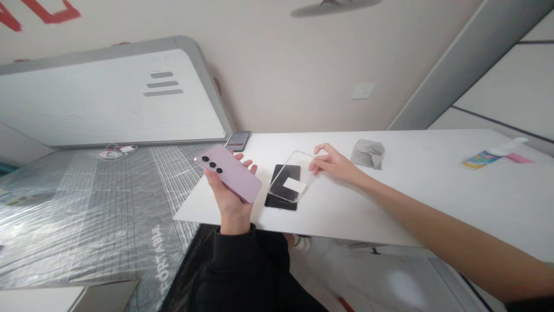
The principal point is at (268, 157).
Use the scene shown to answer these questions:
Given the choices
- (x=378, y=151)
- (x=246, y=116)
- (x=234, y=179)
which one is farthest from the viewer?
(x=246, y=116)

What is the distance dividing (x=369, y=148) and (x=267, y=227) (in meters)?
0.410

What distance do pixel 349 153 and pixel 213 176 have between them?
1.351 ft

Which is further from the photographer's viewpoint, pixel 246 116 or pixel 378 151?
pixel 246 116

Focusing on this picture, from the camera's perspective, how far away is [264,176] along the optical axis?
375 mm

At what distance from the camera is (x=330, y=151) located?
307 millimetres

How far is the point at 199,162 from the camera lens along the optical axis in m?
0.200

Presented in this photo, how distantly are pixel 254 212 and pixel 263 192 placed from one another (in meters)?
0.059

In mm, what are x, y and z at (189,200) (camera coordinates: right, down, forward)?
(-204, 147, 355)

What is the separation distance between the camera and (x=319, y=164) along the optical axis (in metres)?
0.311

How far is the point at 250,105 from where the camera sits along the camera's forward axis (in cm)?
91.3

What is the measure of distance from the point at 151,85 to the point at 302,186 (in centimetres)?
86.3

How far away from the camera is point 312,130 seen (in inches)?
34.20

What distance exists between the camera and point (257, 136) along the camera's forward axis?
0.589m

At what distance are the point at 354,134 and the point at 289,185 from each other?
0.376 metres

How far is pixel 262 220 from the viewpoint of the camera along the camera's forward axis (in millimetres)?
293

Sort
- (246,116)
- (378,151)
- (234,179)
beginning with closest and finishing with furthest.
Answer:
(234,179)
(378,151)
(246,116)

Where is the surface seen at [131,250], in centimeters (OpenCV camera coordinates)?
(-42.7, 38.4, 42.9)

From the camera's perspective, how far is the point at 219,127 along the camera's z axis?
80.1cm

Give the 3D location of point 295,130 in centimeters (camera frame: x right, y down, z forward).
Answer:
(18.1, -24.1, 90.6)

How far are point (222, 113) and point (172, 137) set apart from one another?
40.9cm
